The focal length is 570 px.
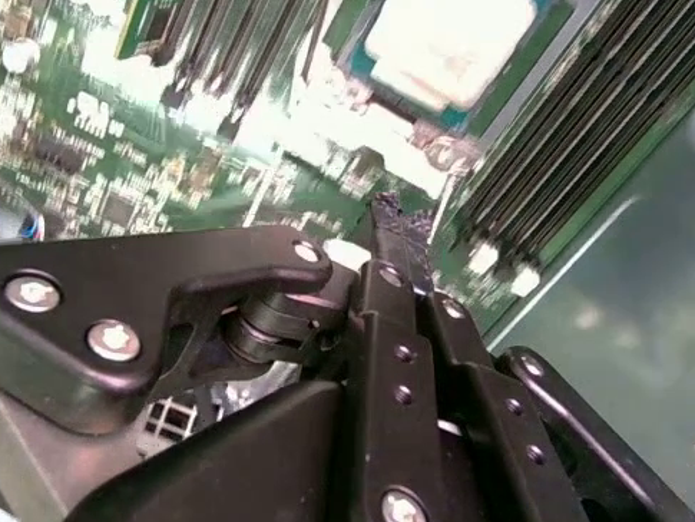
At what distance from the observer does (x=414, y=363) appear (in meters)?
0.092

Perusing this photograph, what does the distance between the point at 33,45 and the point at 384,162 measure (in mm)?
128

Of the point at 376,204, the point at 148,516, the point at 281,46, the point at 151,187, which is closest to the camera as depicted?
the point at 148,516

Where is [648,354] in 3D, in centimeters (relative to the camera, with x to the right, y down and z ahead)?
(9.2, 2.9, 17.2)

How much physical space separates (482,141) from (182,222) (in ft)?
0.393

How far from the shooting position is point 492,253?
8.45 inches

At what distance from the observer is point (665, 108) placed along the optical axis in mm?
200

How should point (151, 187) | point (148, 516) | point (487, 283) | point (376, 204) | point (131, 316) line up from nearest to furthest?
point (148, 516), point (131, 316), point (376, 204), point (151, 187), point (487, 283)

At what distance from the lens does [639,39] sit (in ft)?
0.621

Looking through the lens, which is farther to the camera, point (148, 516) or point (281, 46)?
point (281, 46)

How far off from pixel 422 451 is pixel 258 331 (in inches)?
1.88

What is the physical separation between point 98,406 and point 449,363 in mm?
63

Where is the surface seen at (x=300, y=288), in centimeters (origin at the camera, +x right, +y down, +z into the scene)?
(-0.9, 0.5, 11.0)

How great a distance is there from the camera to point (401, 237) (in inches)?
6.26

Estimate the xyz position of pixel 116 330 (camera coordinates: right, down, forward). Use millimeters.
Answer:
(-29, 9, 72)

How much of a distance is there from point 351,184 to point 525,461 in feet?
0.498

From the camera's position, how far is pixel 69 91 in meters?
0.201

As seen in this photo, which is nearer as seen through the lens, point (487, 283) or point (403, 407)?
point (403, 407)

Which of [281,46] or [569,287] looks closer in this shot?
[281,46]

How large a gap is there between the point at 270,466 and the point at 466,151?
162 mm

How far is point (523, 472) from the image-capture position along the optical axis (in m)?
0.078

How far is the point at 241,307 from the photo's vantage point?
4.25 inches

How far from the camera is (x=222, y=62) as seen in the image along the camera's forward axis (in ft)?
0.632
